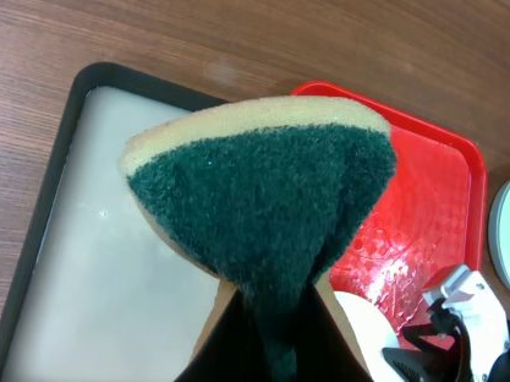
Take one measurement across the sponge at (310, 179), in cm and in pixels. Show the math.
Real size ≈ 4.6 cm
Opposite edges: (202, 266), (384, 121)
Apparent size = √((384 - 202)² + (266 - 121)²) = 233 px
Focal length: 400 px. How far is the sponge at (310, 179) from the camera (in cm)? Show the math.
Depth = focal length · real size / apparent size = 400 · 4.6 / 233 = 7.9 cm
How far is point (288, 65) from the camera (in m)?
0.421
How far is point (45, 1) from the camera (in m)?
0.329
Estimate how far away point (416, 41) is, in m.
0.505
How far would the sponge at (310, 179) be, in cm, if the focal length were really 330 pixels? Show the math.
Depth = focal length · real size / apparent size = 330 · 4.6 / 233 = 6.5 cm
